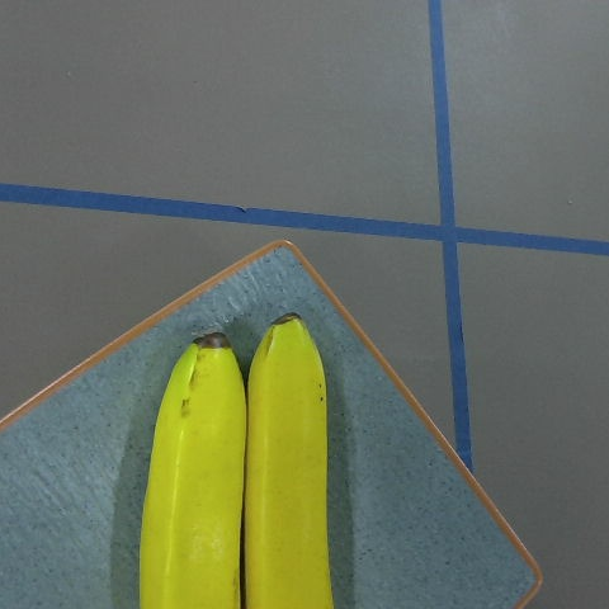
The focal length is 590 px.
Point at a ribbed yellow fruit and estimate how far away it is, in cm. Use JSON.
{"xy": [194, 495], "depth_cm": 23.2}
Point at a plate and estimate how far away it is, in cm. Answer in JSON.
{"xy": [26, 520], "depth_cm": 24.1}
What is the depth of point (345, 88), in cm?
38.7
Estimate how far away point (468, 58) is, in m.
0.419
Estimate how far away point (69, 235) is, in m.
0.321
